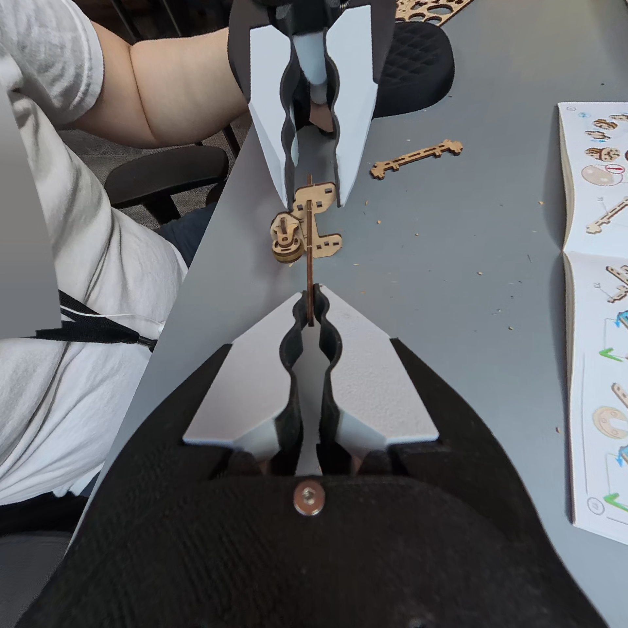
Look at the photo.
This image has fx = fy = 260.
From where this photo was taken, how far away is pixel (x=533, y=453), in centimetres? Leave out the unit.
13
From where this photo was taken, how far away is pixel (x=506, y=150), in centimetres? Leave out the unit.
21
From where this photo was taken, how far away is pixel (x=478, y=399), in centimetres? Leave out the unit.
15
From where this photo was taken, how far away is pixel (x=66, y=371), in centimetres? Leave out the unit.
21
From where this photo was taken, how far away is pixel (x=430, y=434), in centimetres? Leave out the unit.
7
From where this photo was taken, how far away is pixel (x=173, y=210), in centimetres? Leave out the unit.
53
